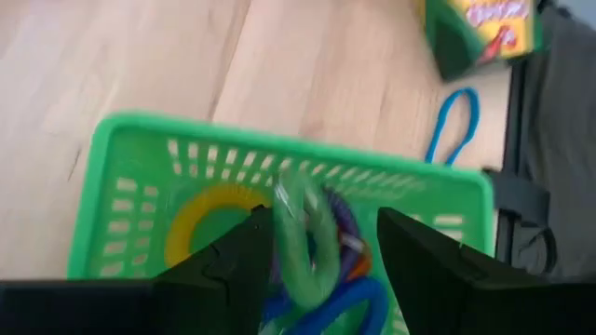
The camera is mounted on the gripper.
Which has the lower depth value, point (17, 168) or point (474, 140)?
point (17, 168)
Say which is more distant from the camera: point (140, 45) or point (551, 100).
point (551, 100)
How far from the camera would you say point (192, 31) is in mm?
158 millimetres
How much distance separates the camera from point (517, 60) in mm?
216 millimetres
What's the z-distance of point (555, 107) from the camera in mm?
235 millimetres
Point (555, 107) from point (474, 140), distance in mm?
89 millimetres
